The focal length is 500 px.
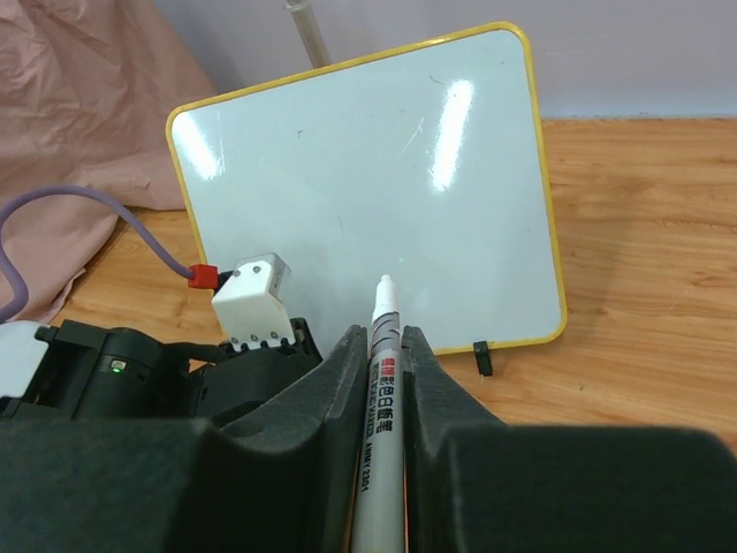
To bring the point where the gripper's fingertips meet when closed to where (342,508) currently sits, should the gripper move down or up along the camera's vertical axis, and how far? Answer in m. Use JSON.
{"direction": "down", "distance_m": 0.022}

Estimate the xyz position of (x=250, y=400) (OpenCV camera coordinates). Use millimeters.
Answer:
(-64, 68, 278)

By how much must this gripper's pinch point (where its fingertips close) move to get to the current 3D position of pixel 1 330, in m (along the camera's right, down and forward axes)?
(-0.200, 0.010, 0.127)

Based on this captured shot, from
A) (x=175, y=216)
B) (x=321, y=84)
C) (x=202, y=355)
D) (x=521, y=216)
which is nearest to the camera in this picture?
(x=202, y=355)

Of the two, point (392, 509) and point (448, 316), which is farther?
point (448, 316)

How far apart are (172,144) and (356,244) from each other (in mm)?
212

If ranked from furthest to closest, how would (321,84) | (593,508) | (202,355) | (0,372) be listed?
(321,84), (202,355), (0,372), (593,508)

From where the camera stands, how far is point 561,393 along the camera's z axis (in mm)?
437

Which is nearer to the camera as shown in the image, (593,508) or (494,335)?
(593,508)

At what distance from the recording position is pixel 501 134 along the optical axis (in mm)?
392

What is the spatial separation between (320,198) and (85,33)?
0.531m

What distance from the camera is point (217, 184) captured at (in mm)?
493

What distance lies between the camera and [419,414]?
0.273 ft

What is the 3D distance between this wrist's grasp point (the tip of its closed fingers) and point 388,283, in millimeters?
41

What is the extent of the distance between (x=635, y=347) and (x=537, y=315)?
0.344 feet

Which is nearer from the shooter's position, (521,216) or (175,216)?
(521,216)

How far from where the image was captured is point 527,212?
406 mm

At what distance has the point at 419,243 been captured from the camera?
43.9cm

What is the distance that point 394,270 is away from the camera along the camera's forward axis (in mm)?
454

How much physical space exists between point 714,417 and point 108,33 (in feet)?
2.934

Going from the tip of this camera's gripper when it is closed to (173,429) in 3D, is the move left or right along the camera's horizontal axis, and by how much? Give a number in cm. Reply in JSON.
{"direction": "left", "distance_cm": 2.0}

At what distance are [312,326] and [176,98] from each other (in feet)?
1.846

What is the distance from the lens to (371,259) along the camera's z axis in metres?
0.458

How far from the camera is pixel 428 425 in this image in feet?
0.254

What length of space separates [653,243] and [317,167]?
36.3 centimetres

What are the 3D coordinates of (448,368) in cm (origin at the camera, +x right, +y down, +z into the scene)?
(8.1, 9.1, 49.0)

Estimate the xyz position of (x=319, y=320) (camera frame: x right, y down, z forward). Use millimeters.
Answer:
(-47, 43, 490)
